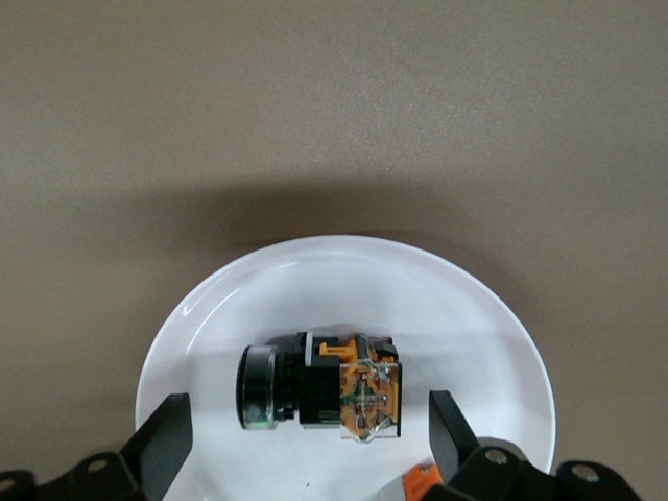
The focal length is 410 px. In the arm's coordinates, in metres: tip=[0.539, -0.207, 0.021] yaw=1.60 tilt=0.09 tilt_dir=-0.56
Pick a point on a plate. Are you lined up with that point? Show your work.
Plate: pixel (462, 343)
Going straight down, the gripper lands at: (309, 399)
Error right in the image ~ 0.067 m
Error up in the image ~ 0.014 m
Image right, in the arm's axes = (cos(yaw), sin(yaw)) = (cos(1.60), sin(1.60)) = (-0.029, 1.000)
Image up, in the arm's axes = (-sin(yaw), cos(yaw)) = (-1.000, -0.029)
Move = error right * image right + error up * image up = 0.067 * (-0.029, 1.000) + 0.014 * (-1.000, -0.029) = (-0.016, 0.067) m
New position = tip + move = (0.539, -0.207) + (-0.016, 0.067) = (0.523, -0.140) m
Length of the move = sqrt((-0.016)**2 + 0.067**2) = 0.069 m
Lined up (within 0.02 m)? 0.069 >= 0.02, so no
